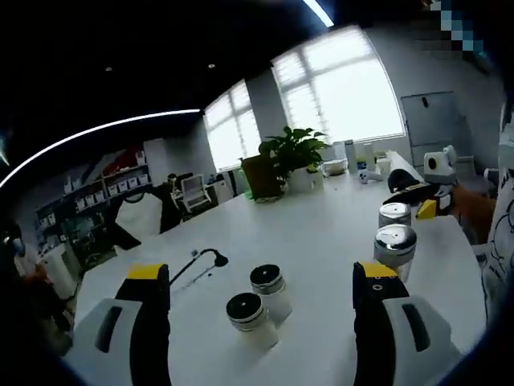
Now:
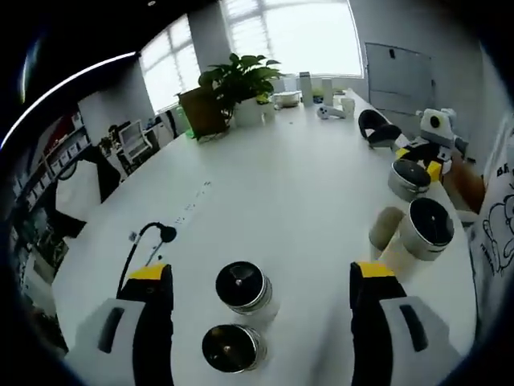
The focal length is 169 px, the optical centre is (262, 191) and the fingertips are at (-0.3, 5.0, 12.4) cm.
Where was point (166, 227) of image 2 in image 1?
[221, 256]
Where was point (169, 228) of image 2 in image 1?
[222, 257]
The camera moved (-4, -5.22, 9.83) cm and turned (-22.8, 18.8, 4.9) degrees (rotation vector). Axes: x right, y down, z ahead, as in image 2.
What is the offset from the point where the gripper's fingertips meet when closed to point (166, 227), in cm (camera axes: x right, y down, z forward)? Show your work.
Match in image 1: (221, 256)
Lens distortion: noticeable, but triangulation still works here
Corrected for the turn = (221, 256) rotated by (22.8, -18.8, -4.9) degrees = (164, 195)
Shift in y = 195 - 227 = -32 px
Pixels from centre = 195 - 191 = 4 px
Depth = (focal length · move down - pixels from centre · move ahead) / shift = (169 · (-5.22) - 4 · 9.83) / (-32) = (-882.18 - 39.32) / (-32) = -921.5 / (-32) = 28.8 cm
Right of the camera ≈ -18.8 cm
Down from the camera ≈ 7.2 cm
From the fingertips = (right, down, depth) - fingertips = (-18.8, 7.2, 28.8) - (-0.3, 5.0, 12.4) = (-18.5, 2.2, 16.4) cm
Is that point where the fingertips would close? no
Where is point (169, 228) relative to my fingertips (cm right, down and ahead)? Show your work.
Match in image 1: (222, 257)
Lens distortion: noticeable, but triangulation still works here
Corrected for the turn = (222, 257) rotated by (22.8, -18.8, -4.9) degrees = (165, 196)
Shift in y = 196 - 228 = -32 px
Pixels from centre = 196 - 191 = 5 px
Depth = (focal length · move down - pixels from centre · move ahead) / shift = (169 · (-5.22) - 5 · 9.83) / (-32) = (-882.18 - 49.15) / (-32) = -931.33 / (-32) = 29.1 cm
Right of the camera ≈ -18.4 cm
Down from the camera ≈ 7.4 cm
From the fingertips = (right, down, depth) - fingertips = (-18.4, 7.4, 29.1) - (-0.3, 5.0, 12.4) = (-18.1, 2.4, 16.7) cm
Is that point where the fingertips would close? no
